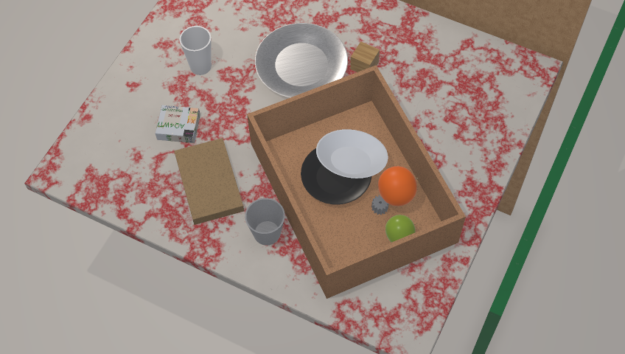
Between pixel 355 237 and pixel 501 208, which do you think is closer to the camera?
pixel 355 237

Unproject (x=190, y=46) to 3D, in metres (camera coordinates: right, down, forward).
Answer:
(-0.277, -0.295, 2.158)

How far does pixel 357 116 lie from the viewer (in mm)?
2117

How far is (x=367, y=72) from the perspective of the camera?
203.2 cm

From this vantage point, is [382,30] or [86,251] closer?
[382,30]

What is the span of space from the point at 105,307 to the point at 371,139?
109.6cm

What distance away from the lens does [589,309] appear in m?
2.71

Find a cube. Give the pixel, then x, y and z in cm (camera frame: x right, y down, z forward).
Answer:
(364,57), at (11.7, -27.0, 214.0)

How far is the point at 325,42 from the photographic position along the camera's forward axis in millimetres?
2208

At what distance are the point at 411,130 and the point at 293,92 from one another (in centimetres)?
31.8

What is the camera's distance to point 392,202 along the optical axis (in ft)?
6.38

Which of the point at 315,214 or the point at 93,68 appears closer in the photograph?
the point at 315,214

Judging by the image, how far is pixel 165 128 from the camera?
6.820ft

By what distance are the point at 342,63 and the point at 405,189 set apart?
0.40 metres

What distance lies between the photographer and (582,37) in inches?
125.27

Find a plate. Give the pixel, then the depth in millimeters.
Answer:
(351, 153), 2033 millimeters

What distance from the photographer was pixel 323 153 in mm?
2009

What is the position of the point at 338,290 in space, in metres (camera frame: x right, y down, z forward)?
(0.052, 0.226, 1.899)

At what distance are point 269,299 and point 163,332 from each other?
0.87 m
